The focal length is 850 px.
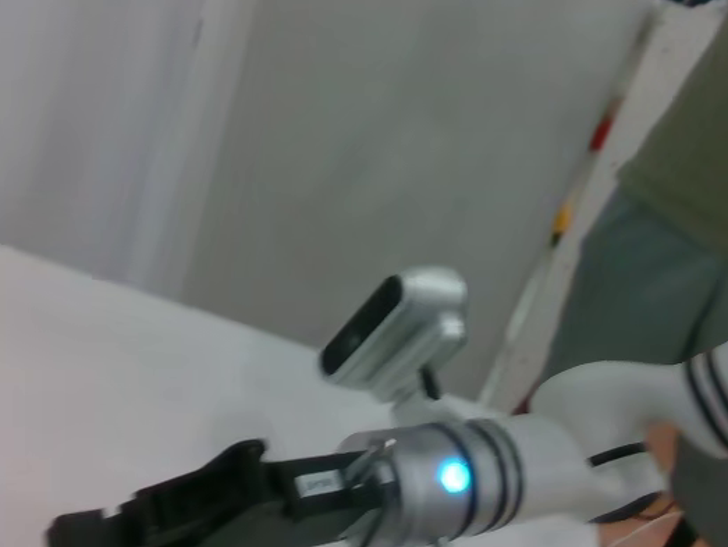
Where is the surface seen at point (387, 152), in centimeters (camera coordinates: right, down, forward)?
(4.6, -23.6, 164.6)

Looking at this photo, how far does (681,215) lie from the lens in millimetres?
856

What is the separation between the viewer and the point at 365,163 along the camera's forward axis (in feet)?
5.425

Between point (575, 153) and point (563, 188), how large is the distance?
0.246 ft

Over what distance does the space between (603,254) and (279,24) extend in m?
0.838

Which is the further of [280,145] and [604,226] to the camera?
[280,145]

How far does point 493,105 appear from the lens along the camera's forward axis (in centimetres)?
161.7

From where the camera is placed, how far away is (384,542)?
0.379 m

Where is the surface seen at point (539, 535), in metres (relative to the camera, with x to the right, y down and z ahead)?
(0.132, 0.197, 0.648)

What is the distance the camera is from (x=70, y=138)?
34.06 inches

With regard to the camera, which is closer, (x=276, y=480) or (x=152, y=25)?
(x=276, y=480)

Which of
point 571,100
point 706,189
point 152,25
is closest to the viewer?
point 706,189

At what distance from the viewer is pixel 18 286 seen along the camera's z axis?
70.6cm

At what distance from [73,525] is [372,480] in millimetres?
123

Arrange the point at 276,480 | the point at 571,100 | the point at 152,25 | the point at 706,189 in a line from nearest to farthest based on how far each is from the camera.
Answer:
the point at 276,480
the point at 706,189
the point at 152,25
the point at 571,100

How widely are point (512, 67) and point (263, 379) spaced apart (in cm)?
106.5

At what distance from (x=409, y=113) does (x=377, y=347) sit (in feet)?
3.994

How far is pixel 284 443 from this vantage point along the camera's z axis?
645mm

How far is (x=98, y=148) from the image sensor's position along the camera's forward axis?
0.955 metres

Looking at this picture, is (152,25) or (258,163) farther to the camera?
(258,163)

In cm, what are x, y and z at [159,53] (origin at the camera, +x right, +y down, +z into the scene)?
(-25.3, -27.2, 104.7)

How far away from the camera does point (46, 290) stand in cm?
71.3

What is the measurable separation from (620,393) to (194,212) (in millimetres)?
1210
